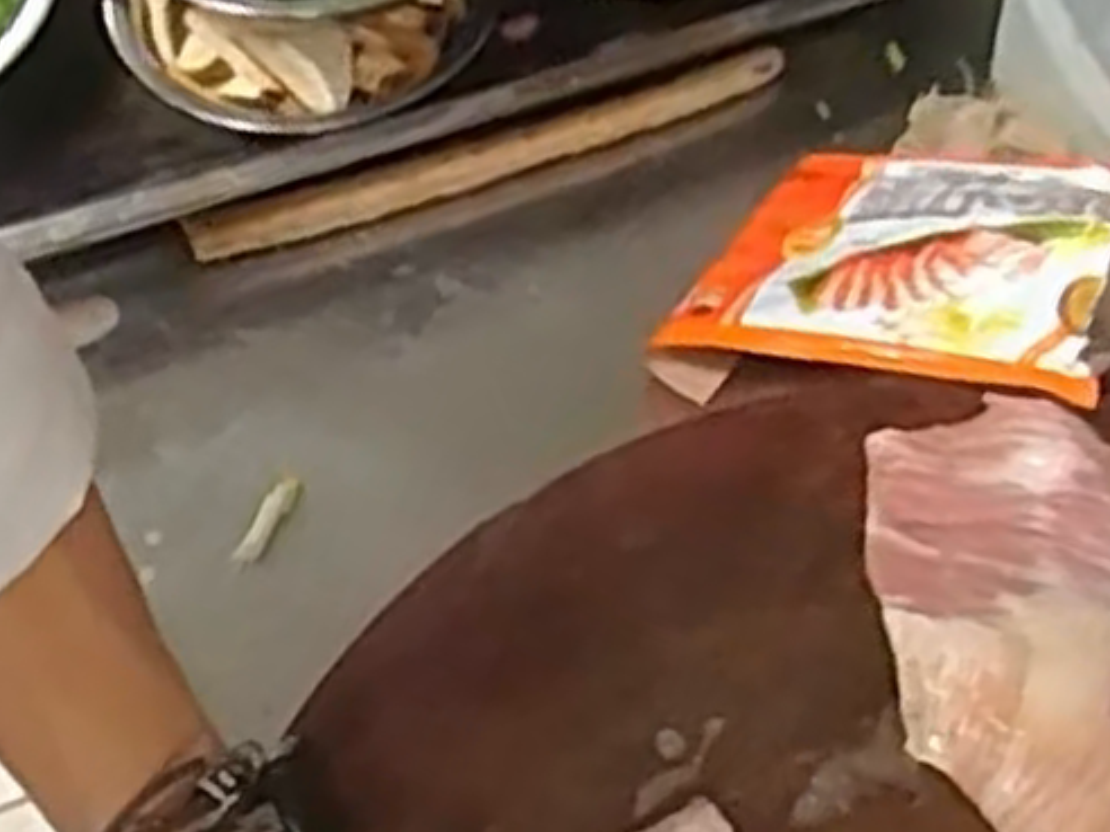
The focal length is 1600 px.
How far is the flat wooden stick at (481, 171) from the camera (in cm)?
69.5
